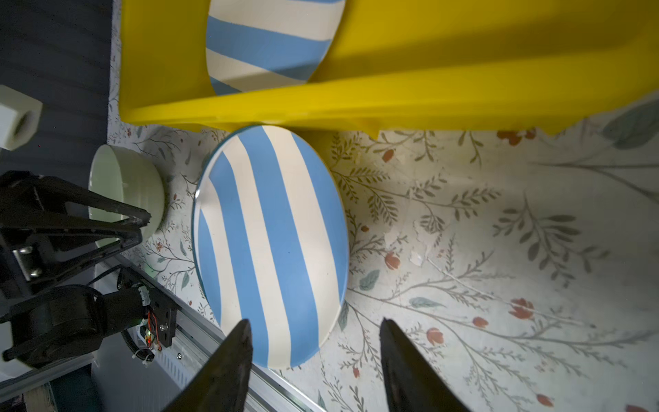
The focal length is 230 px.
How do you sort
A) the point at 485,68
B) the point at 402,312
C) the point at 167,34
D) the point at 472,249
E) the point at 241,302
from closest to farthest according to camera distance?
the point at 485,68, the point at 472,249, the point at 402,312, the point at 241,302, the point at 167,34

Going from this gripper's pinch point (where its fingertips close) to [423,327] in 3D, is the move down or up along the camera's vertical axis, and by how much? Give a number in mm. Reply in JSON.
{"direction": "down", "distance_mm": 39}

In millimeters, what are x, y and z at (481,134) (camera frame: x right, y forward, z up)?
(109, 153, 42)

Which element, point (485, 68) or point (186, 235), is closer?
point (485, 68)

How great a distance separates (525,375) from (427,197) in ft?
0.385

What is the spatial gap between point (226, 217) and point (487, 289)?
239 millimetres

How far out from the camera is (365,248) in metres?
0.198

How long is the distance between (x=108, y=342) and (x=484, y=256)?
764mm

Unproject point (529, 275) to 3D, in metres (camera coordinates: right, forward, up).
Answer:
(0.129, 0.141, -0.042)

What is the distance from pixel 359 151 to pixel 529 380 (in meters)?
0.181

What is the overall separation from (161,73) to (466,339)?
37.1 centimetres

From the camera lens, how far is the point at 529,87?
6.8 centimetres

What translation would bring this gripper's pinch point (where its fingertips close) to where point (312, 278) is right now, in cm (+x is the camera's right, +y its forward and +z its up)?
(-0.4, 8.5, -0.6)

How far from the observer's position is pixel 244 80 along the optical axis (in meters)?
0.259

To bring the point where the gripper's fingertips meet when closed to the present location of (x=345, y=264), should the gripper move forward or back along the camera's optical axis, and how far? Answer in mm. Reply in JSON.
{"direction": "forward", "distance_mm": 62}

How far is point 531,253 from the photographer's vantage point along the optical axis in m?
0.140

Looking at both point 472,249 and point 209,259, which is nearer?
point 472,249

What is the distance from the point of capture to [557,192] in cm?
13.4

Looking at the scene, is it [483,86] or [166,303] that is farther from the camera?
[166,303]

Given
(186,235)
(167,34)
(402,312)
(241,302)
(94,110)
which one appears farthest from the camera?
(94,110)

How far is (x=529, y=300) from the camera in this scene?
0.461 ft

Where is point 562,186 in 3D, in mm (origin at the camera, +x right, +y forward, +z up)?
(141, 133, 8)

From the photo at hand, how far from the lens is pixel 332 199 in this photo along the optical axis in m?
0.164

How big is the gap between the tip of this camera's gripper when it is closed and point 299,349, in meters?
0.105

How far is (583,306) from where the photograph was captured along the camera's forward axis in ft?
0.421

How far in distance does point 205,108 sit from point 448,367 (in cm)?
24.1

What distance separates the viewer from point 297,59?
0.713 feet
